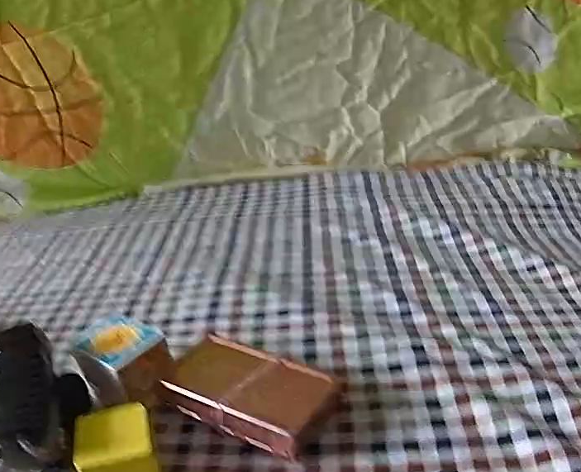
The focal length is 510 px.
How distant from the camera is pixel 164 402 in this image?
215 millimetres

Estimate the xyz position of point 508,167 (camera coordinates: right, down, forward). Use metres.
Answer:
(0.210, -0.073, 0.459)

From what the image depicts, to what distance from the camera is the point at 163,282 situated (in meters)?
0.329

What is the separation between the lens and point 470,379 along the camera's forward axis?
8.68 inches

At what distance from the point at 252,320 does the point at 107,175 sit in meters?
0.273

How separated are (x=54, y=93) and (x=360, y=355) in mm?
364

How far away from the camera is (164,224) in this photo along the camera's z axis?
42.3 centimetres

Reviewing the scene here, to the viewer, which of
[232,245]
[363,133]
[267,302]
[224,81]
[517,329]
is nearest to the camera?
[517,329]

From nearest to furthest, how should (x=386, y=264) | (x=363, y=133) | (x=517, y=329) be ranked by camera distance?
(x=517, y=329), (x=386, y=264), (x=363, y=133)

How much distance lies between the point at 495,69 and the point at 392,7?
11.6 centimetres

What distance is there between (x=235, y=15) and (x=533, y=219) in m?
0.300

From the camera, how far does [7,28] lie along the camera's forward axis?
388 millimetres

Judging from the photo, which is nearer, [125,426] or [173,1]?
[125,426]

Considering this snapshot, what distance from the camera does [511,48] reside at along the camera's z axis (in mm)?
445

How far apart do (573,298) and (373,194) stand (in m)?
0.200

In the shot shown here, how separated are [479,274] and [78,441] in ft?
0.832

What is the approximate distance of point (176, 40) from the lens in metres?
0.421

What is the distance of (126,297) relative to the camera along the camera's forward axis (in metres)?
0.316

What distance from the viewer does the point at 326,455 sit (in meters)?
0.187

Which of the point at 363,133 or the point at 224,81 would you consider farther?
the point at 363,133

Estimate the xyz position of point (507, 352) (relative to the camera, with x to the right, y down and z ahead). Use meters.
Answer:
(0.111, 0.054, 0.237)

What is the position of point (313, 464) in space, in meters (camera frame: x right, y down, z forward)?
(0.010, 0.088, 0.183)
